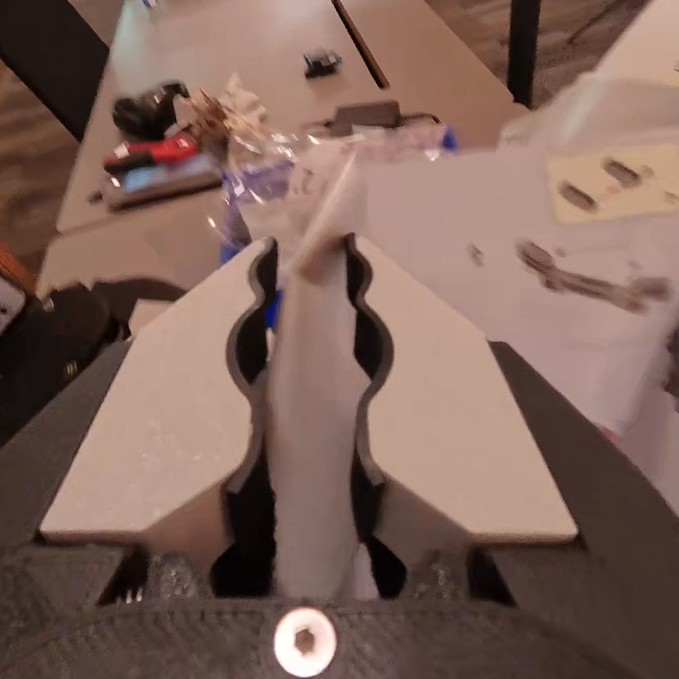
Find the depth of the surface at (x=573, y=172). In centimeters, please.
20.7 cm, roughly.
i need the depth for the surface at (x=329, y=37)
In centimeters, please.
Estimated at 102.3 cm.
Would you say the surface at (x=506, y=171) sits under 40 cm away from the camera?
Yes
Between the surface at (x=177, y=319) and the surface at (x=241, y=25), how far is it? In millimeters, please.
My estimate is 1333 mm.
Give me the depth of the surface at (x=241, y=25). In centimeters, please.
The depth is 116.6 cm.
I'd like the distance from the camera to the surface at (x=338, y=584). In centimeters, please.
The surface at (x=338, y=584) sits about 17.4 cm away.
